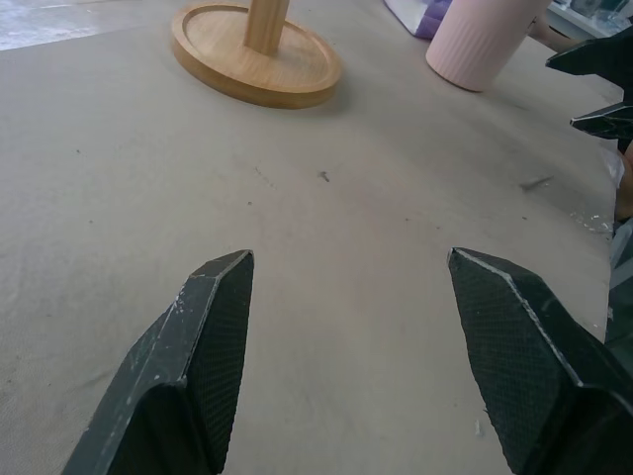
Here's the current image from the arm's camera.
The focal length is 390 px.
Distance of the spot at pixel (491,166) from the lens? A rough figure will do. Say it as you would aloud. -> twelve inches
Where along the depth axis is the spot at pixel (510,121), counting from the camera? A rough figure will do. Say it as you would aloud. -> fifteen inches
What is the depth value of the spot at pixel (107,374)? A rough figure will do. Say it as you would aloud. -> five inches
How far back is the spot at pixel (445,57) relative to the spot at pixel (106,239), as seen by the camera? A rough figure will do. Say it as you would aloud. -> eight inches
